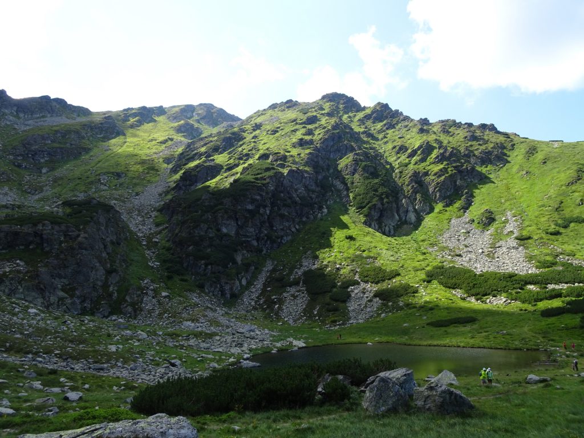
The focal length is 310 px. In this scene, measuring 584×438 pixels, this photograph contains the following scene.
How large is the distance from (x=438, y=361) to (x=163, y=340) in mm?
40864

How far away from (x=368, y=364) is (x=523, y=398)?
12.3m

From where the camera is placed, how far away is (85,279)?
6700cm

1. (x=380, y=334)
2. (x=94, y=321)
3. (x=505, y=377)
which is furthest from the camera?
(x=380, y=334)

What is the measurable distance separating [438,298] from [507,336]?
78.5ft

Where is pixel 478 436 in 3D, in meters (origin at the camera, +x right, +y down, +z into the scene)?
(9.28, 10.81, 15.60)

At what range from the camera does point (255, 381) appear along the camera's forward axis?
24531 millimetres

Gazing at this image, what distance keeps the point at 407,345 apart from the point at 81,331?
50.3 metres

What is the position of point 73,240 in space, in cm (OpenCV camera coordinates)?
(-4927, 482, 7075)

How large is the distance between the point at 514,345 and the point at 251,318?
5319cm

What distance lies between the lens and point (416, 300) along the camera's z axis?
242 feet

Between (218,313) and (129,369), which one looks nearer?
(129,369)

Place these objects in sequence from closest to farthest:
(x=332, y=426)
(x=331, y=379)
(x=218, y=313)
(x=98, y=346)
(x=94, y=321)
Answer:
(x=332, y=426), (x=331, y=379), (x=98, y=346), (x=94, y=321), (x=218, y=313)

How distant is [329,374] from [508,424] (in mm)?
15469

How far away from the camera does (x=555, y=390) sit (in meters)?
23.3

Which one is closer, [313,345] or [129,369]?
[129,369]

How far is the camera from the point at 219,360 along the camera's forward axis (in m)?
45.4

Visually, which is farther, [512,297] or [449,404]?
[512,297]

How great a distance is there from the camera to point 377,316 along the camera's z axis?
236 ft

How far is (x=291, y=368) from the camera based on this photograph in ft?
91.2

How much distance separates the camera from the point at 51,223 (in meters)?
70.5

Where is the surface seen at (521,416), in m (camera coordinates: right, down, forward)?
(13.48, 11.60, 18.44)

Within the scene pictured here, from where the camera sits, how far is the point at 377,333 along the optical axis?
203 ft
